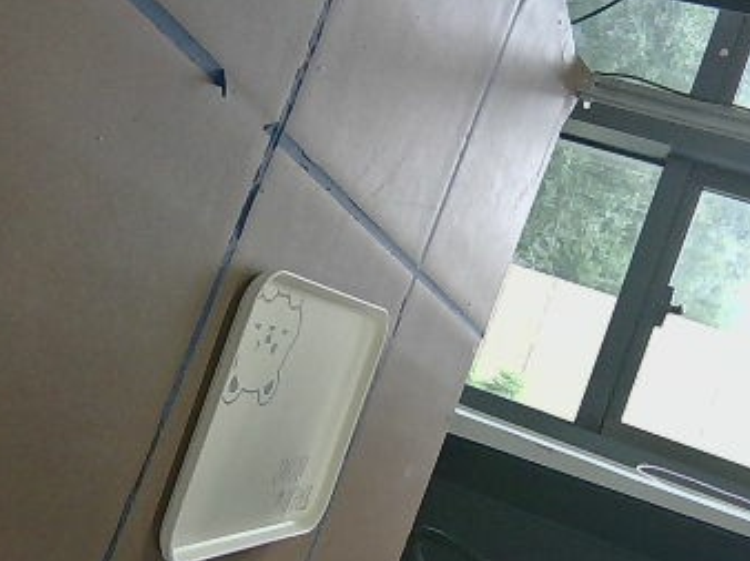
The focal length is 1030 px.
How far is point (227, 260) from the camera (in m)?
0.67
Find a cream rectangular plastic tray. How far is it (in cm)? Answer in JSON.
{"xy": [300, 355], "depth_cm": 83.5}
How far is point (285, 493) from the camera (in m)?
0.90
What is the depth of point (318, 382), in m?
0.89
